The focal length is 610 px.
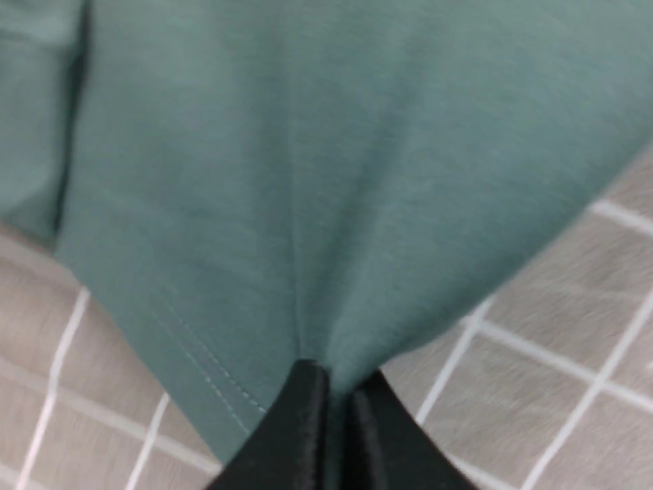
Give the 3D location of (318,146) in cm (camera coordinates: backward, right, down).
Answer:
(-17.5, -0.2, -2.8)

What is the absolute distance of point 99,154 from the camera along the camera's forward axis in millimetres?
187

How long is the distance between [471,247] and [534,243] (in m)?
0.017

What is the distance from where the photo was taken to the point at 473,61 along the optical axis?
6.48 inches

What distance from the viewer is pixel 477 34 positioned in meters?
0.164

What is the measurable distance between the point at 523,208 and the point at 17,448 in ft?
0.648

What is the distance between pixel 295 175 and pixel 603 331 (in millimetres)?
98

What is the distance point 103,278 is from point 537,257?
13.3 cm

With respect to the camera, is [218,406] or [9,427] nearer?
[218,406]

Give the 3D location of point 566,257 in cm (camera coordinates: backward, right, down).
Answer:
(-17.2, 6.7, 0.4)

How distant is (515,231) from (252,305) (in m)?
0.080

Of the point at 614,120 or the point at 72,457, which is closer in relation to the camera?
the point at 614,120

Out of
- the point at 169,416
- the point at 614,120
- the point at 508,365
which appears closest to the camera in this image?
the point at 614,120

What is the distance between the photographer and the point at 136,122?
0.181 m

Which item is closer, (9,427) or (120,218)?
(120,218)

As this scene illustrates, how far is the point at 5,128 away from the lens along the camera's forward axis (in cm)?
18.6

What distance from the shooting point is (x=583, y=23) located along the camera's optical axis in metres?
0.159

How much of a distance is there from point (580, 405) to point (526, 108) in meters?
0.088

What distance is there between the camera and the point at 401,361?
0.189m

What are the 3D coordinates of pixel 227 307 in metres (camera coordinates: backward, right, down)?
(-0.190, -0.031, 0.020)

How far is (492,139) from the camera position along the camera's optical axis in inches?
6.55

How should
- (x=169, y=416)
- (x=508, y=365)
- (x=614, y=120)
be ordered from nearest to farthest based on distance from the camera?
1. (x=614, y=120)
2. (x=508, y=365)
3. (x=169, y=416)

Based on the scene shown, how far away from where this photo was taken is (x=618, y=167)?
163 millimetres
